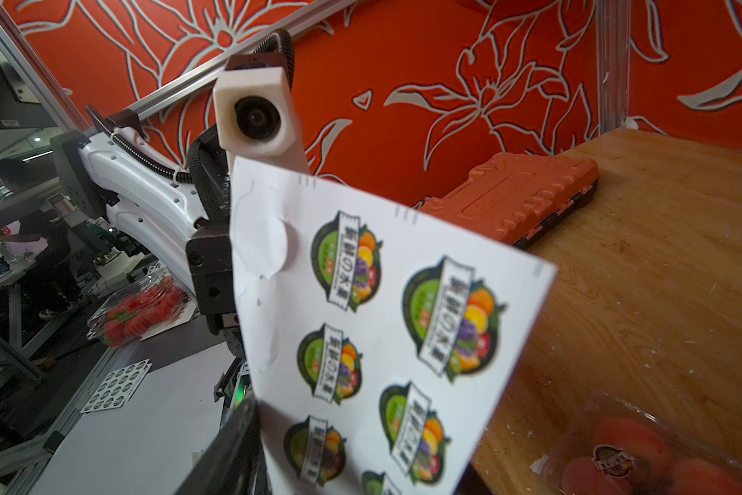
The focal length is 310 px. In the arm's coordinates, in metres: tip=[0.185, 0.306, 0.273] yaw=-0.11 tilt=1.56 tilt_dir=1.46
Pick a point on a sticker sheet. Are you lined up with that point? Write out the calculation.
Sticker sheet: pixel (389, 308)
Where the gripper would land if it went straight down: (334, 414)
Error right in the image ≈ 0.030 m
Error up in the image ≈ -0.014 m (measured in the arm's xy plane; from this camera angle, the point appears above the landing spot)
Image right, in the arm's axes = (cos(yaw), sin(yaw)) = (cos(-0.11), sin(-0.11)) = (0.994, -0.110)
Image up, in the arm's axes = (-sin(yaw), cos(yaw)) = (0.110, 0.994)
Move = error right · image right + error up · image up = 0.030 · (0.994, -0.110) + (-0.014) · (0.110, 0.994) = (0.028, -0.017) m
Goal = tip + move = (0.185, 0.306) + (0.028, -0.017) = (0.213, 0.289) m
Distance to move = √(0.028² + (-0.017)²) = 0.033 m
Lined up (within 0.02 m)? 0.033 ≥ 0.02, so no
